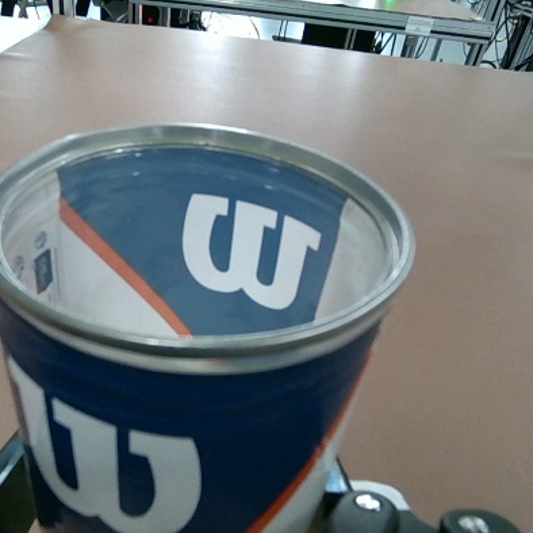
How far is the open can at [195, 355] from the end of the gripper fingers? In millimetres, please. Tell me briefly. The open can at [195, 355] sits 101 millimetres from the gripper's fingertips.
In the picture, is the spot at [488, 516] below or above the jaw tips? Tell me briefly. The spot at [488, 516] appears below the jaw tips in the picture.
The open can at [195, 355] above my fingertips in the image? Yes.
